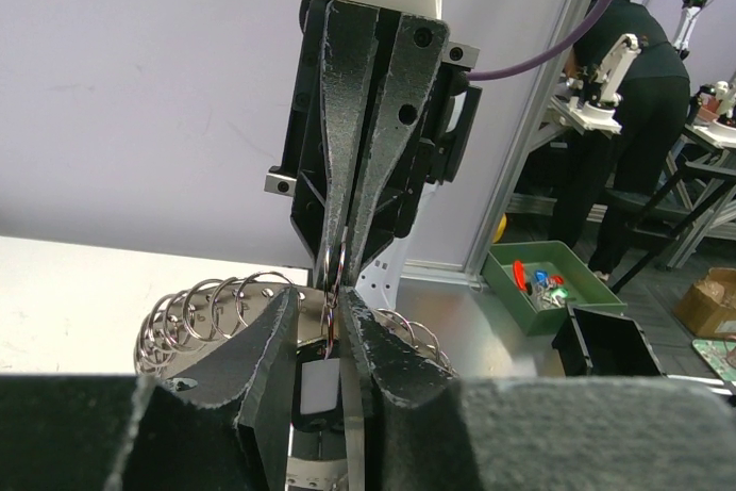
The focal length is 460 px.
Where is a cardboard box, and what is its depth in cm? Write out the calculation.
Pixel: (721, 310)
Opposite edges: (722, 268), (722, 337)
Apparent size = 337 - 268 = 69 px
Physical size ≈ 31.8 cm
Depth = focal length * physical size / apparent size = 460 * 31.8 / 69 = 212.0 cm
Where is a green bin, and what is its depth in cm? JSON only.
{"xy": [546, 256], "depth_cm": 98.9}
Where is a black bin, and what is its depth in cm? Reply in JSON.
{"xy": [602, 346], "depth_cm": 78.5}
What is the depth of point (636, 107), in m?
1.758
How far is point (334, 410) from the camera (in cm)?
14.3
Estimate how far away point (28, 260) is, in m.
0.821
